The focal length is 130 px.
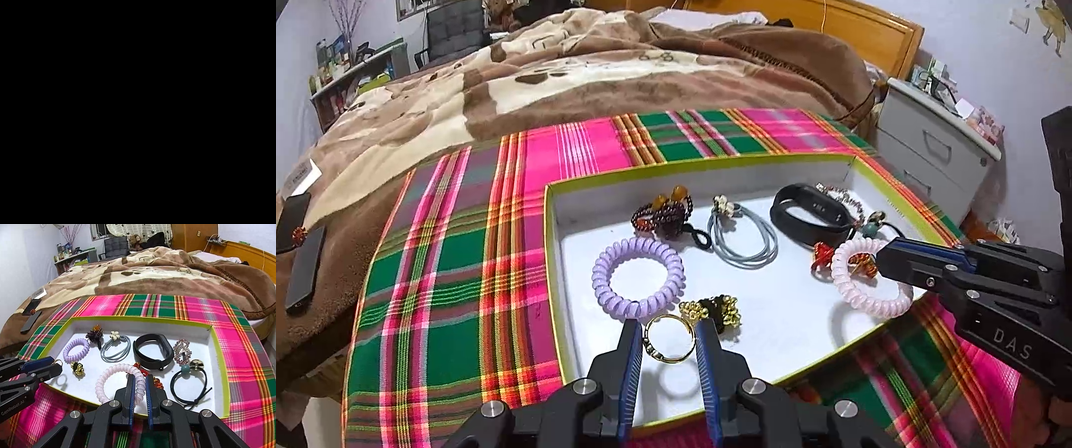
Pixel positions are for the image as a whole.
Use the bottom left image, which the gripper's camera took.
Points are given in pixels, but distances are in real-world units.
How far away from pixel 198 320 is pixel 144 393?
207 millimetres

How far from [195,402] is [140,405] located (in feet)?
0.224

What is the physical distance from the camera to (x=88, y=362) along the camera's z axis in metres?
0.194

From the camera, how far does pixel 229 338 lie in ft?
0.675

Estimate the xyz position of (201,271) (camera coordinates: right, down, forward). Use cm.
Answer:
(46.6, -48.9, 78.0)

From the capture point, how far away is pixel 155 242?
1851 millimetres

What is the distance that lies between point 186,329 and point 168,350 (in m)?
0.059

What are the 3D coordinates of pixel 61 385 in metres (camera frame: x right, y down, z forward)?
(-0.120, 0.075, 0.162)

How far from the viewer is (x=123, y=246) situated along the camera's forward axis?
76.15 inches

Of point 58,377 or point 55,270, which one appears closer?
point 58,377

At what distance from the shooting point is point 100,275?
0.756m

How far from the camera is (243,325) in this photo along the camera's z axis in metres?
0.234

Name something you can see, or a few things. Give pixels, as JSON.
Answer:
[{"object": "pink spiral hair tie", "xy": [119, 381]}]

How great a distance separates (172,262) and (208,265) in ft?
0.963

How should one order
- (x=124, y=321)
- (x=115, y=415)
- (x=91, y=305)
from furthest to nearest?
(x=91, y=305), (x=124, y=321), (x=115, y=415)

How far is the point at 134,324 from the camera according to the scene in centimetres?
22.6

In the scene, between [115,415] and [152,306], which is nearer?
[115,415]

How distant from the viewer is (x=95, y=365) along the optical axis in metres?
0.187
